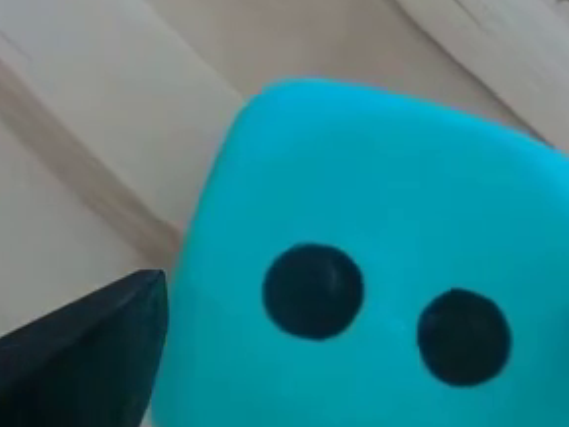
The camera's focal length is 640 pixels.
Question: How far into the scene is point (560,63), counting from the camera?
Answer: 19.2 centimeters.

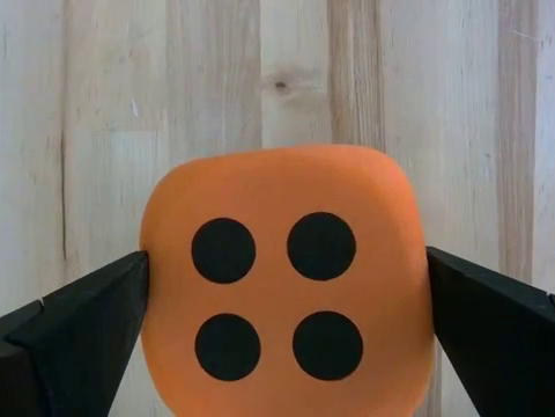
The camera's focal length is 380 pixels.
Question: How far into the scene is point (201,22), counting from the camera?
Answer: 16.2 centimeters.

